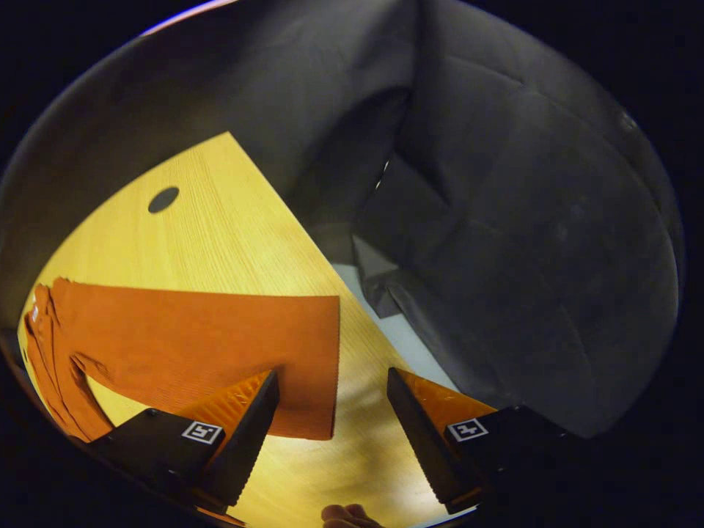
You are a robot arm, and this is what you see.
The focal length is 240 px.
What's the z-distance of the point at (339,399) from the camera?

Roughly 12.3 cm.

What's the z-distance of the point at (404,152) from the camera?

Roughly 43.2 cm.

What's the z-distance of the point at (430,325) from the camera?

Roughly 53.8 cm.

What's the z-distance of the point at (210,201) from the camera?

Roughly 20.1 cm.

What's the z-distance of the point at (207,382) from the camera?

Roughly 12.0 cm.

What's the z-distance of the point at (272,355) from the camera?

Roughly 13.6 cm.

